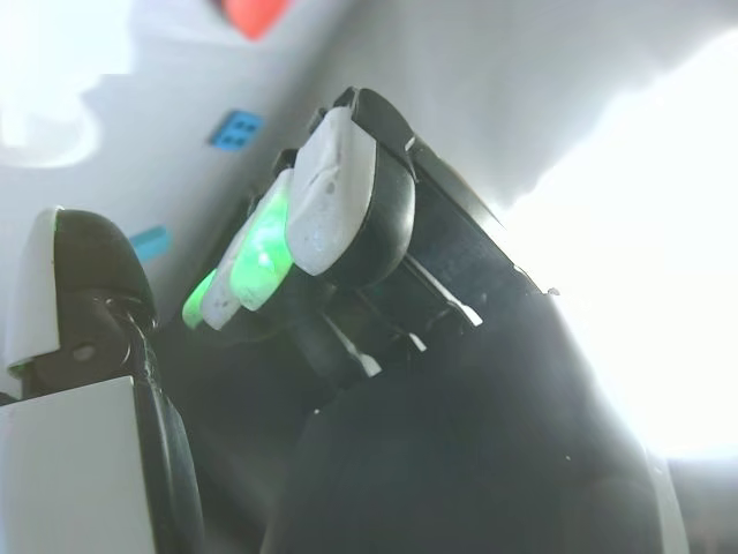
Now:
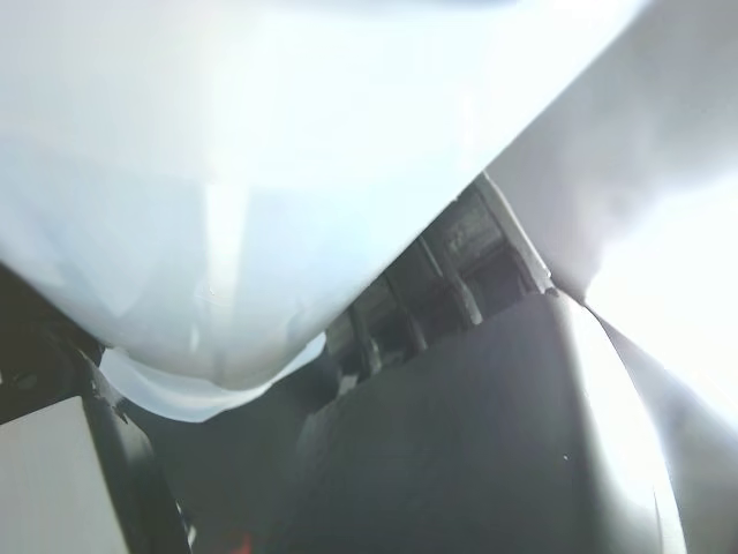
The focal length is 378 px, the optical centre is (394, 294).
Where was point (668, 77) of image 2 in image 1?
[439, 128]
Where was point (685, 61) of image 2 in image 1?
[448, 116]
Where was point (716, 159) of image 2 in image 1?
[484, 189]
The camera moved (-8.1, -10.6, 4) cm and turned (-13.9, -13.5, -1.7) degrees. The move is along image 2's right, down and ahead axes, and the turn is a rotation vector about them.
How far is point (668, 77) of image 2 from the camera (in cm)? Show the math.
In image 1: (439, 128)
Lens distortion: small
Corrected for the turn = (439, 128) rotated by (13.9, 13.5, 1.7) degrees = (558, -11)
Parallax in x = 558 - 668 = -110 px
Pixels from centre = 558 - 394 = 164 px
Depth = (focal length · move right - pixels from centre · move ahead) / parallax = (378 · (-8.1) - 164 · 4) / (-110) = (-3061.8 - 656) / (-110) = -3717.8 / (-110) = 33.8 cm
